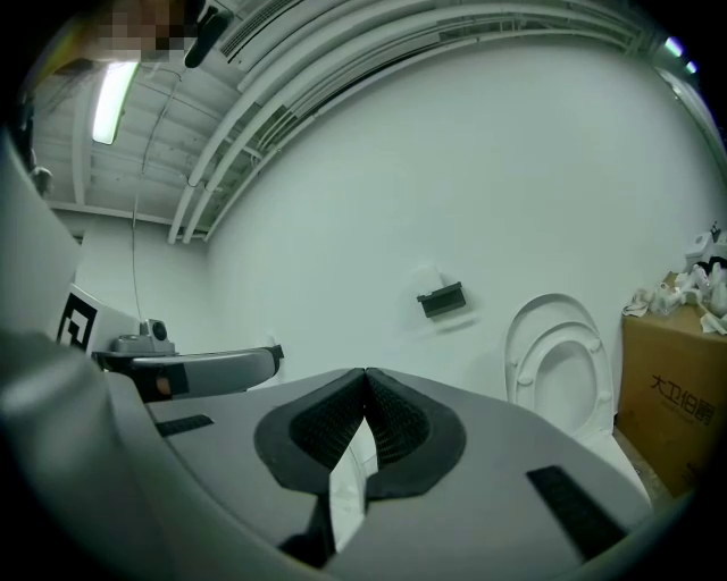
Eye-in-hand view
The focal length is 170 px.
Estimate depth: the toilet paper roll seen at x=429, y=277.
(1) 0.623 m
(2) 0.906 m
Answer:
(1) 0.623 m
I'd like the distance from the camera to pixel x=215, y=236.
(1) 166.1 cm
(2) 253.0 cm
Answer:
(1) 166.1 cm
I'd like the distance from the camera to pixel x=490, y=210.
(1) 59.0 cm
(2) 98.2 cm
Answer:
(1) 59.0 cm
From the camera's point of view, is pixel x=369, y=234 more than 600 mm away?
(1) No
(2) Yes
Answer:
(2) Yes
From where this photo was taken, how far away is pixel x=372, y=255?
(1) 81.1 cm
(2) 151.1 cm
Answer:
(1) 81.1 cm
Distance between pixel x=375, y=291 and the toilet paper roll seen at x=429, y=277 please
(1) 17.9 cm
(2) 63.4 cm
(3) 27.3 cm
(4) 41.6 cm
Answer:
(3) 27.3 cm
